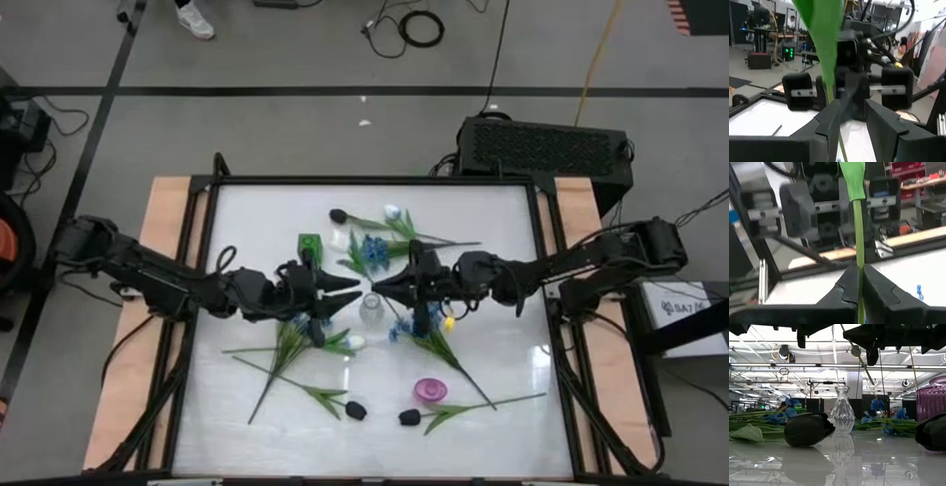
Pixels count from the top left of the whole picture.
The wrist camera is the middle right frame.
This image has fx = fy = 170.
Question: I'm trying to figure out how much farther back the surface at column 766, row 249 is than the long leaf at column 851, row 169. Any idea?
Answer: 49 cm.

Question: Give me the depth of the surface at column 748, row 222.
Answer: 18 cm.

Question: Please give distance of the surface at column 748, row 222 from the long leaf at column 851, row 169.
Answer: 14 cm.

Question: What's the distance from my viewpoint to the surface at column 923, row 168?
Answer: 348 cm.

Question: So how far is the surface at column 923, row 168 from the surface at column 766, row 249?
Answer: 395 cm.

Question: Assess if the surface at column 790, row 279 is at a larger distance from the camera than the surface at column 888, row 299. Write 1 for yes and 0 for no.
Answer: 1

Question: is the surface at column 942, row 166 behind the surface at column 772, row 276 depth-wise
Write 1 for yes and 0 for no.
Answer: 1

